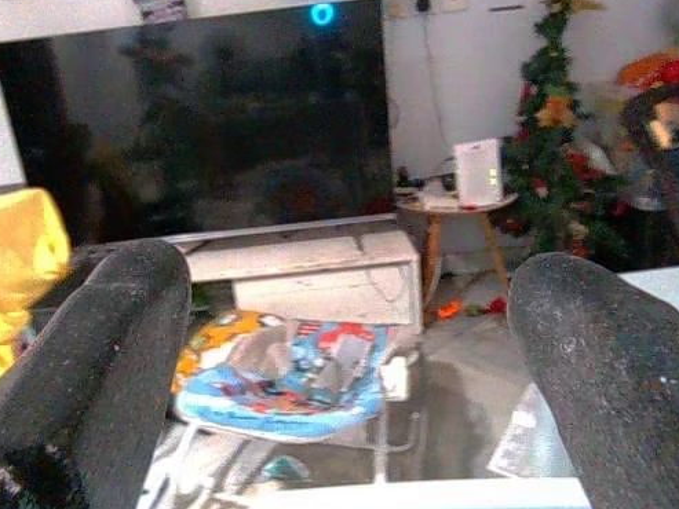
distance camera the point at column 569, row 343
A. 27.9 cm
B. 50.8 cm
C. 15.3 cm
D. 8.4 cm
D
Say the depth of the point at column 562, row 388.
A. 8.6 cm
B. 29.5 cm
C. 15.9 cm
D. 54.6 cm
A
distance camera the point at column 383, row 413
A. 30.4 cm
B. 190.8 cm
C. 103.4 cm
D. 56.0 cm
C
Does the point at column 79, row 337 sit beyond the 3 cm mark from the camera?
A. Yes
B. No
A
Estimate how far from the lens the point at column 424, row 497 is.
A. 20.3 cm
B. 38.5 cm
B
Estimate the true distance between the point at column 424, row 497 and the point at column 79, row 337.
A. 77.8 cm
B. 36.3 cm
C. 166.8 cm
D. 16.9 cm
B
